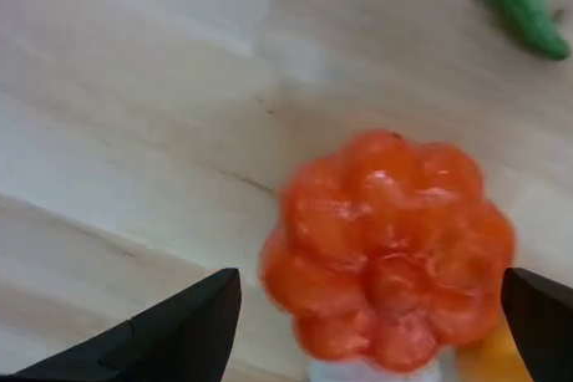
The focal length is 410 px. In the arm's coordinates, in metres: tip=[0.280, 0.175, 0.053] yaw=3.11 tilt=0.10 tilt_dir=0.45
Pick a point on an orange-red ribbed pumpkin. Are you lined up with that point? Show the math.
Orange-red ribbed pumpkin: pixel (385, 250)
Where the gripper would land: (382, 280)
Error right in the picture ~ 0.001 m
Error up in the picture ~ 0.007 m
Picture right, in the arm's axes = (cos(yaw), sin(yaw)) = (cos(3.11), sin(3.11)) = (-1.000, 0.032)
Picture up, in the arm's axes = (-sin(yaw), cos(yaw)) = (-0.032, -1.000)
Move = error right * picture right + error up * picture up = 0.001 * (-1.000, 0.032) + 0.007 * (-0.032, -1.000) = (-0.001, -0.007) m
Target = tip + move = (0.280, 0.175) + (-0.001, -0.007) = (0.279, 0.168) m
Length of the move = sqrt((-0.001)**2 + (-0.007)**2) = 0.007 m
Lined up (within 0.02 m)? 0.007 < 0.02, so yes
